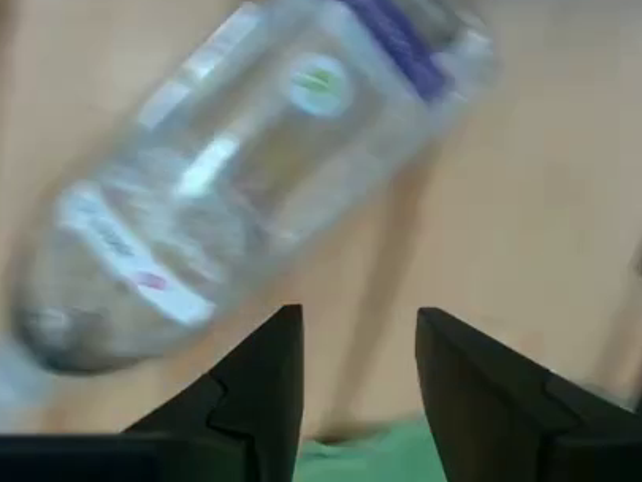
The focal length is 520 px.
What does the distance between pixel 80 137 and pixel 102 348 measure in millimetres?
104

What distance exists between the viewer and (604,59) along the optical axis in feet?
0.738

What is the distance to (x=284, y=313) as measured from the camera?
0.331 ft

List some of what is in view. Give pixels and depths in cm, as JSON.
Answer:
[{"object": "table", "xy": [355, 292], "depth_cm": 24.7}]

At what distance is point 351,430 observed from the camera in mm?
261

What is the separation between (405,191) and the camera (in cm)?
23.7

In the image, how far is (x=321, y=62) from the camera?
15.6cm

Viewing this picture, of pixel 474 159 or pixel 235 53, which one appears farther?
pixel 474 159

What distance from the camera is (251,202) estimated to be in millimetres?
165

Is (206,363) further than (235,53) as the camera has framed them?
Yes

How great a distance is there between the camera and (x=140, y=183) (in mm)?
165

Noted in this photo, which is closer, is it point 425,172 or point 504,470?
point 504,470

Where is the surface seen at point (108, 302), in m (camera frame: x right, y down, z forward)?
(-0.071, 0.020, 0.171)

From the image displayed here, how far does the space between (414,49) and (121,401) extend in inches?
8.42

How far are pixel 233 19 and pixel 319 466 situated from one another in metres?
0.218

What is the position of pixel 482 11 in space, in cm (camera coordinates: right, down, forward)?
(7.0, -9.9, 22.1)

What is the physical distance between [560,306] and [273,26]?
18.8 cm

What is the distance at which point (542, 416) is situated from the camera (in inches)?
2.42
